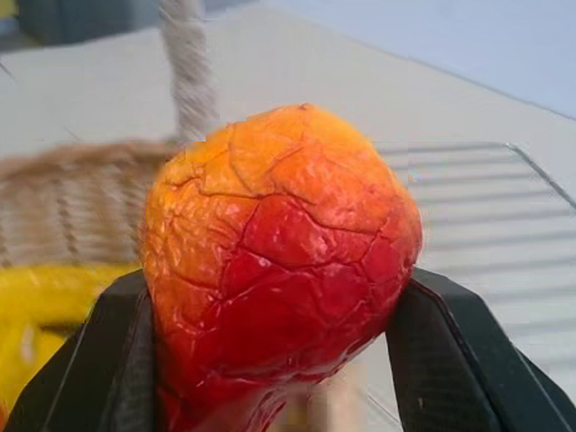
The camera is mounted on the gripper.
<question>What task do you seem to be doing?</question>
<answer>You seem to be moving an item into or out of a woven basket.</answer>
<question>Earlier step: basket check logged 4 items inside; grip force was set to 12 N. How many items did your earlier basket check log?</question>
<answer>4 items</answer>
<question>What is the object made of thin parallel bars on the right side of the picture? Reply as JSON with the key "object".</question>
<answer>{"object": "wire rack"}</answer>
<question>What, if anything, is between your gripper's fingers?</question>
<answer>You are holding a wrinkled red-and-orange object that looks like a fruit or pepper.</answer>
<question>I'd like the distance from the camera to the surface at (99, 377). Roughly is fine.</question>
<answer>Depth: 6 centimetres.</answer>
